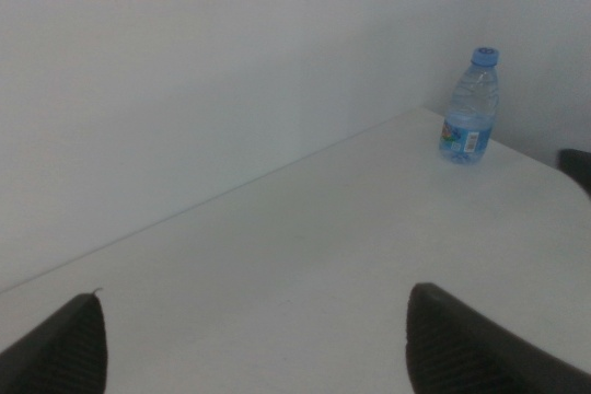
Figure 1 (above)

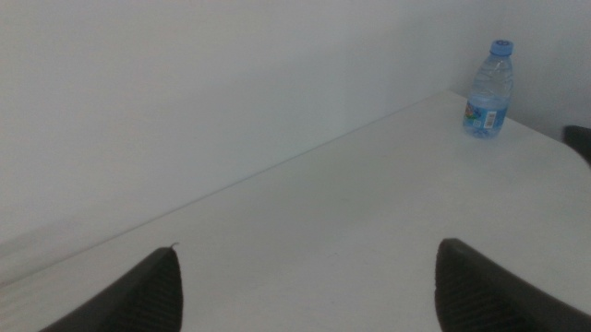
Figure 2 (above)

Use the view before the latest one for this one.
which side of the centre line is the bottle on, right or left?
right

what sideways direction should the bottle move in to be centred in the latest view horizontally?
left

